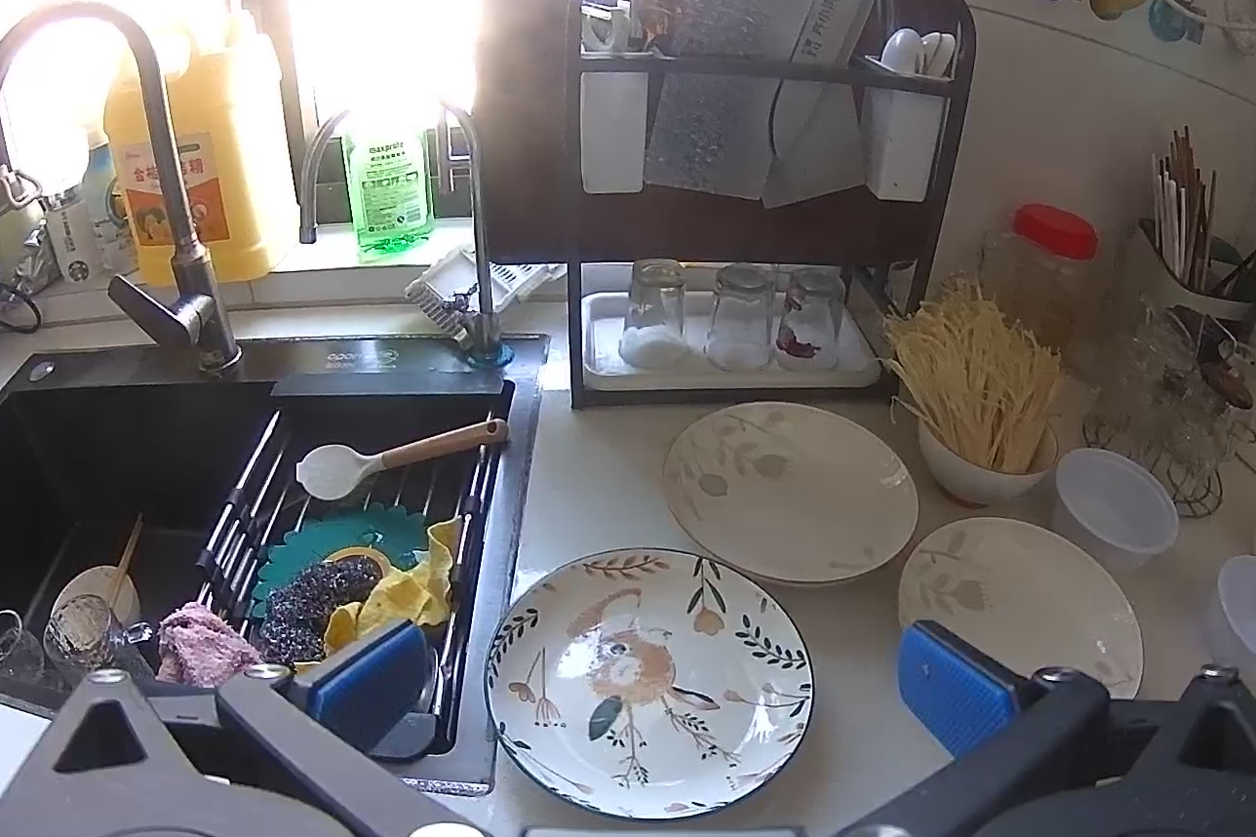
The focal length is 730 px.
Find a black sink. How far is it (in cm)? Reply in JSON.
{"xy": [79, 469], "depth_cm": 67.1}
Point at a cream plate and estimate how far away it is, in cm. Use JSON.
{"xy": [788, 490], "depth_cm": 54.6}
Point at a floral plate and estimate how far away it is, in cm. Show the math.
Pixel: (650, 682)
Edge pixels: (488, 664), (811, 704)
Apparent size = √((811 − 488)² + (704 − 664)²) = 325 px
Actual size ≈ 18.1 cm
Depth = focal length × actual size / apparent size = 730 × 18.1 / 325 = 40.7 cm
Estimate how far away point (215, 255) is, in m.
0.64
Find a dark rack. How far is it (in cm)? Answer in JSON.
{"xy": [762, 235], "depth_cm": 56.8}
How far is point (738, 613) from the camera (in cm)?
44.3
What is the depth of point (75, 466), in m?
0.67
